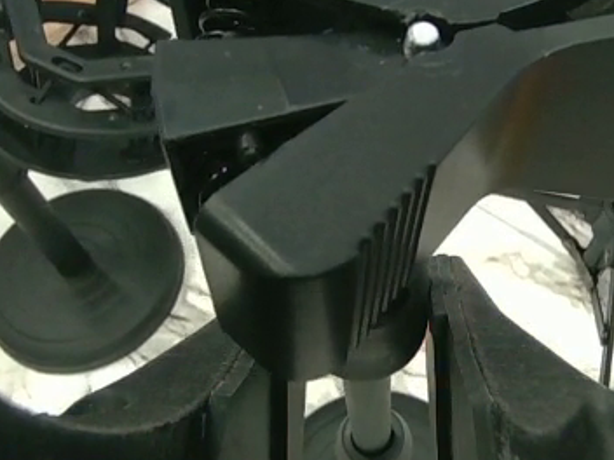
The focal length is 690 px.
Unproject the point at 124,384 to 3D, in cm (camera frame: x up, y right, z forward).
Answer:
(-1.8, -2.2, 8.7)

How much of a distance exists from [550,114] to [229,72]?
1.42 inches

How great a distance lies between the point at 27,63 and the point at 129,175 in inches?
2.11

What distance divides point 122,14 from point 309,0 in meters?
0.264

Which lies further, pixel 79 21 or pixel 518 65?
pixel 79 21

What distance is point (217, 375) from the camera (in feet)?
0.286

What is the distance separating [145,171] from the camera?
277mm

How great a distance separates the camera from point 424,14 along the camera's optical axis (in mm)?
72

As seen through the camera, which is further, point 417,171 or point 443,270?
point 443,270

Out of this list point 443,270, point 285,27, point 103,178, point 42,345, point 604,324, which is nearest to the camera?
point 285,27

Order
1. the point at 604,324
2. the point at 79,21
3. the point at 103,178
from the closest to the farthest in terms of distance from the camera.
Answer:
the point at 103,178, the point at 79,21, the point at 604,324

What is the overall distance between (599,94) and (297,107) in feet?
0.114

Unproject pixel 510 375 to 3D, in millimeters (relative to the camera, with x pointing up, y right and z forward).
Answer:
(-17, 24, 81)

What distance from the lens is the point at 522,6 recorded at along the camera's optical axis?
7.2 cm

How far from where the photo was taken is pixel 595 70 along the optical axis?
2.81 inches

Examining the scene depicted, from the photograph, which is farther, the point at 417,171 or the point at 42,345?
the point at 42,345

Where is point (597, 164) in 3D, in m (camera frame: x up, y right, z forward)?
(0.008, 0.037, 0.084)

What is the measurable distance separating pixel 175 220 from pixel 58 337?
0.093 meters

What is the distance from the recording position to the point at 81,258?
15.37 inches

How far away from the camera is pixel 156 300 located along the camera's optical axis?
15.51 inches

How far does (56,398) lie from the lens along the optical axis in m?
0.386

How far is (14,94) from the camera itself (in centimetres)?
24.8
